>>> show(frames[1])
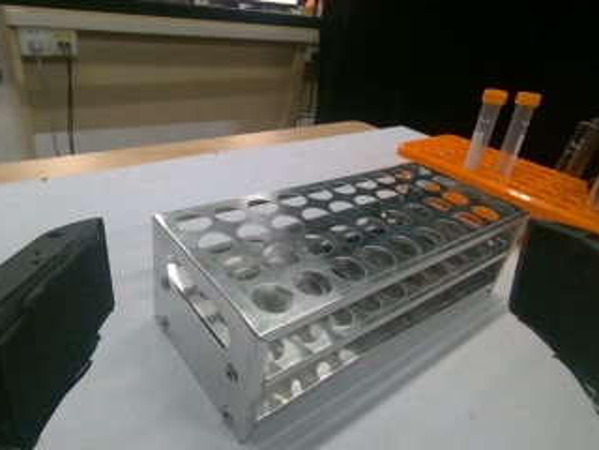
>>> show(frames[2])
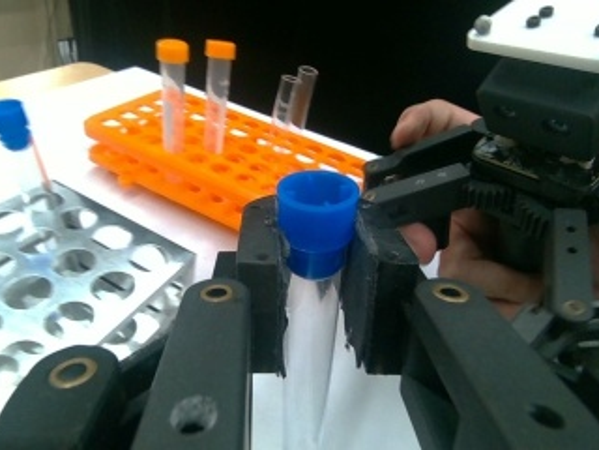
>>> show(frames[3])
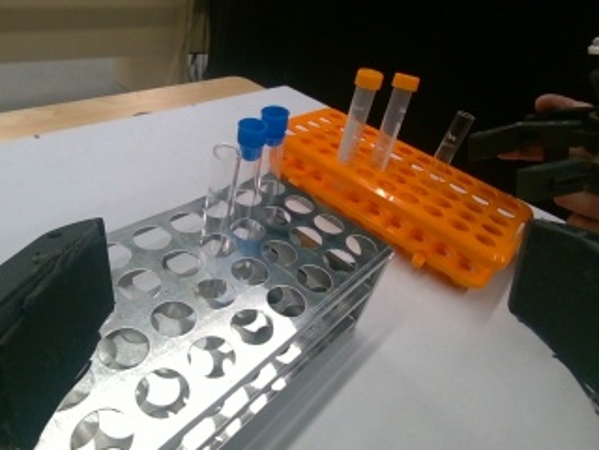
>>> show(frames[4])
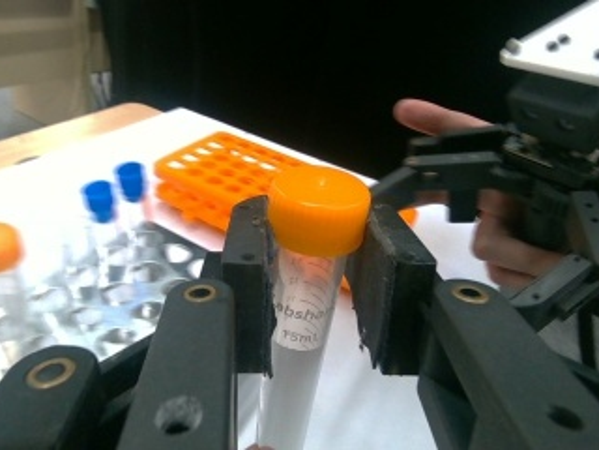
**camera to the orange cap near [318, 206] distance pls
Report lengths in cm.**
Around 9.2 cm

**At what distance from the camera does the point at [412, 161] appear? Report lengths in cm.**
Around 24.9 cm

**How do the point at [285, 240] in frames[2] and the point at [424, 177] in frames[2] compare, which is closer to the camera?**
The point at [285, 240] in frames[2]

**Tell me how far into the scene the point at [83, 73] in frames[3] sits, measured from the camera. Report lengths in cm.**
Around 209.1 cm

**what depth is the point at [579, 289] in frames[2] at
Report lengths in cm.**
Around 13.5 cm

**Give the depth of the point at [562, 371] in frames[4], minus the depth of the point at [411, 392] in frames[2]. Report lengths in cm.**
-2.1 cm

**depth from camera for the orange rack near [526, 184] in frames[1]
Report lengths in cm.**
Around 43.4 cm

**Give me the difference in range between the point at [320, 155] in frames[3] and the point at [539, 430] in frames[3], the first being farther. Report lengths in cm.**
Around 12.0 cm

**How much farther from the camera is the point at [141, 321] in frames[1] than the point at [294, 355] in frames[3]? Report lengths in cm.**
4.3 cm

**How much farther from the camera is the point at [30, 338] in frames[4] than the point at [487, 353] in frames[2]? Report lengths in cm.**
12.0 cm

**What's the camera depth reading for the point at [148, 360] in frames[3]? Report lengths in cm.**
Around 14.7 cm

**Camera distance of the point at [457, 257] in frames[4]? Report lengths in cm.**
Around 44.1 cm

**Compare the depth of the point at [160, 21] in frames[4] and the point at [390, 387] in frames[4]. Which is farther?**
The point at [160, 21] in frames[4]

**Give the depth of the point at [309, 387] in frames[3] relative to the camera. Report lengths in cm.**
Around 24.1 cm

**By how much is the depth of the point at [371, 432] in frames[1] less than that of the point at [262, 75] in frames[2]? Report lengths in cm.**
98.1 cm

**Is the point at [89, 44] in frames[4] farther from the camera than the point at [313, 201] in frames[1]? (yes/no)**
Yes

